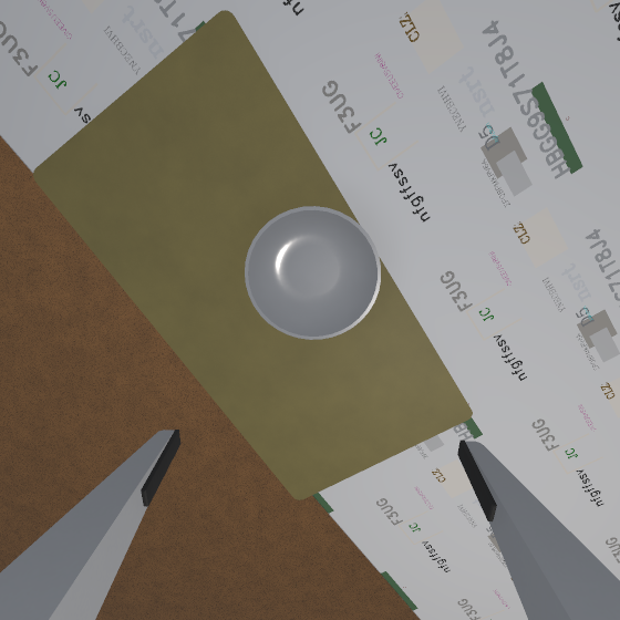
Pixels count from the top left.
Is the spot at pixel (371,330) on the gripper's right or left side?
Right
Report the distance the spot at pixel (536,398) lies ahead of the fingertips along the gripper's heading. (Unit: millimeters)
Around 236mm
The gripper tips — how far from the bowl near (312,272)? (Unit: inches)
Around 9.4in
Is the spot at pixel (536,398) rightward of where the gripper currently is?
Yes
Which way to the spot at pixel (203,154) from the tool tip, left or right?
Left
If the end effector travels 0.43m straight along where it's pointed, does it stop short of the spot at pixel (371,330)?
No
